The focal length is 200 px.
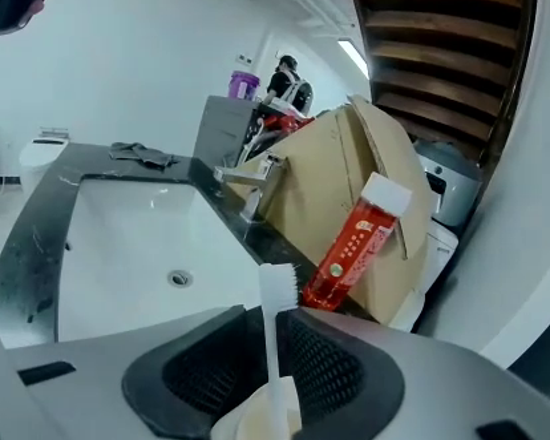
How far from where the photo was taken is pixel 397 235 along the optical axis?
0.863 feet

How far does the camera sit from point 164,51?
1.47 m

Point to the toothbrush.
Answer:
[274, 291]

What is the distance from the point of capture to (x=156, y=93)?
168.1 cm

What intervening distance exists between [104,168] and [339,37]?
3039mm

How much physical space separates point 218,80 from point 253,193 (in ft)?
7.46

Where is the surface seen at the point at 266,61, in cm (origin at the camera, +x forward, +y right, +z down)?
(214.3, -9.4, -202.9)

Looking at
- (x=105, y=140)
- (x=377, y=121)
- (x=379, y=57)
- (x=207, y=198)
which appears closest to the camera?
(x=377, y=121)

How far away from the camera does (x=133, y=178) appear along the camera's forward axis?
0.43 metres

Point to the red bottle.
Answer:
(352, 250)

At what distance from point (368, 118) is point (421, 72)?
6.218 ft

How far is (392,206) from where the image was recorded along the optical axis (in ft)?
0.71

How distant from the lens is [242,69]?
2.05 m

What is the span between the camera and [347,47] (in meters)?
2.06

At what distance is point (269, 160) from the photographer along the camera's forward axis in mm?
400

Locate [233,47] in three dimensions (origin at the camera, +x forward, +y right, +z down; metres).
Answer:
(1.822, -0.469, -1.992)

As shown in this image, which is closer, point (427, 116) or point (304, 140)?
point (304, 140)

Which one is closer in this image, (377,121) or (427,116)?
(377,121)

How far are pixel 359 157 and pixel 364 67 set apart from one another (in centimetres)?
325.0
